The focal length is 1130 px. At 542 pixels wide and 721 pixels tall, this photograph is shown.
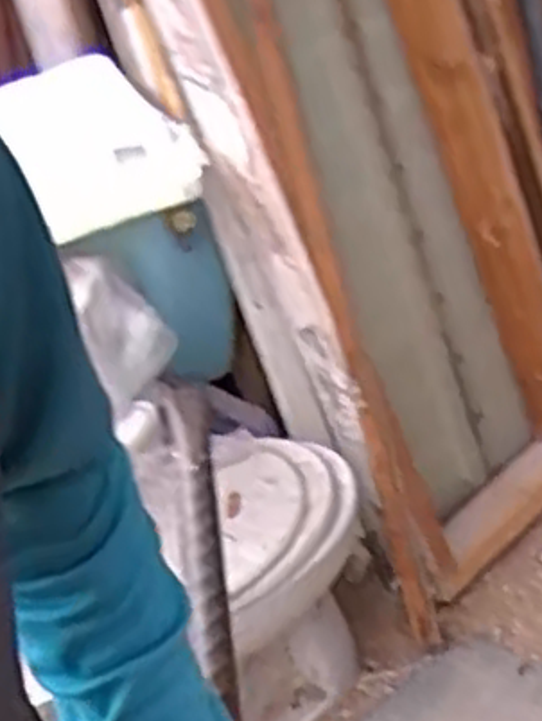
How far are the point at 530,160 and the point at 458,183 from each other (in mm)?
135

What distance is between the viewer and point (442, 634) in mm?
1819

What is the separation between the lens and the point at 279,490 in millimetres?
1624

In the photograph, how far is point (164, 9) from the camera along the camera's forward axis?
165.3 cm

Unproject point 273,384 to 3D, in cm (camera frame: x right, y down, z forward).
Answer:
(0.6, 4.2, 191.1)

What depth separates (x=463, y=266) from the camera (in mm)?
2015

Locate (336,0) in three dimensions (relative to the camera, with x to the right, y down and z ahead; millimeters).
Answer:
(113, -594, 1942)

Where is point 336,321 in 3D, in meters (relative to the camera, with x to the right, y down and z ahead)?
(0.101, -0.058, 1.735)

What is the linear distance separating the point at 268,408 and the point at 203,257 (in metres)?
0.274

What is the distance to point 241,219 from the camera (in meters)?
1.758

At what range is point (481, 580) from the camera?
1951mm

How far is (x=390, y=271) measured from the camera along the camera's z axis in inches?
79.83

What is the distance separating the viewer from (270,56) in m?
1.598

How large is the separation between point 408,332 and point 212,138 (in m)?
0.537

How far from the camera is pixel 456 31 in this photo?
6.149ft

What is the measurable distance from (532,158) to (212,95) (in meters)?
0.626

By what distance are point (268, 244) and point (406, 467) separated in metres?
0.429

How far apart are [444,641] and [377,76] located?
951 millimetres
